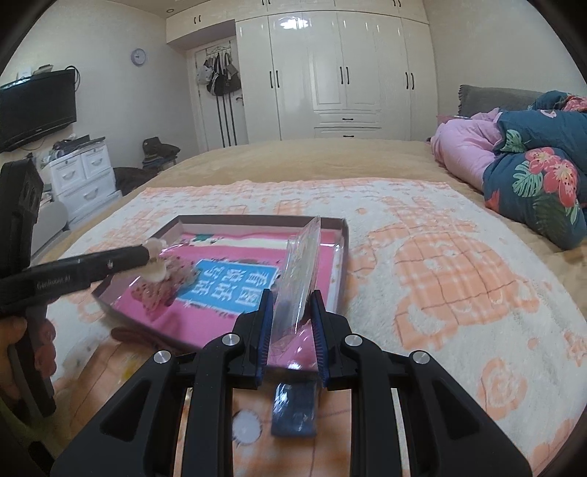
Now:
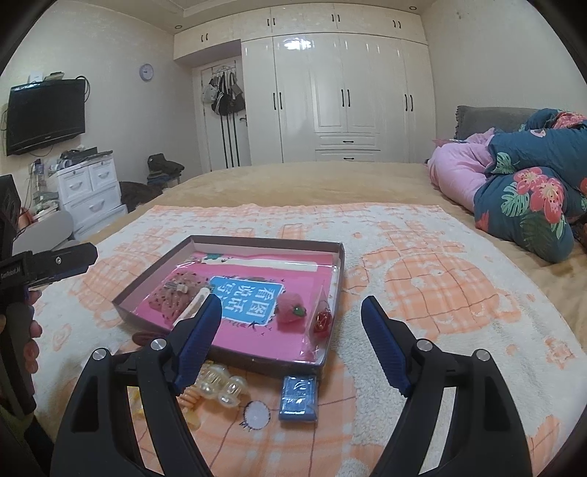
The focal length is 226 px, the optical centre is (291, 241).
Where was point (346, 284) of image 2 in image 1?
[351, 266]
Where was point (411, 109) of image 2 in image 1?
[412, 88]
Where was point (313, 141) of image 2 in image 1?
[312, 119]
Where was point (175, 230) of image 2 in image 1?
[166, 211]
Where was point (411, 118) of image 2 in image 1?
[413, 96]
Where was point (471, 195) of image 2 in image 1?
[480, 172]
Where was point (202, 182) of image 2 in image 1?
[197, 162]
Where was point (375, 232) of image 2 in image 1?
[381, 207]
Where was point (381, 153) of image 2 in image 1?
[382, 131]
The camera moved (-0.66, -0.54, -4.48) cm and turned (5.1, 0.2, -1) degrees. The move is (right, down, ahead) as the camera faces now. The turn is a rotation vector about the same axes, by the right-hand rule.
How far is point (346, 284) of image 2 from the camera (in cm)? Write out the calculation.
In image 1: (351, 266)
Lens distortion: small
With the camera's turn undone = (351, 266) rotated by (-5.1, -0.2, 1) degrees = (350, 288)
Shift in x = 350 − 346 = 4 px, too small to triangulate
Depth by eye ≈ 32.0 cm
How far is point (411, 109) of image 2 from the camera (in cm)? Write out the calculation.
In image 1: (412, 88)
Lens distortion: too large to triangulate
Depth by eye ≈ 210.8 cm
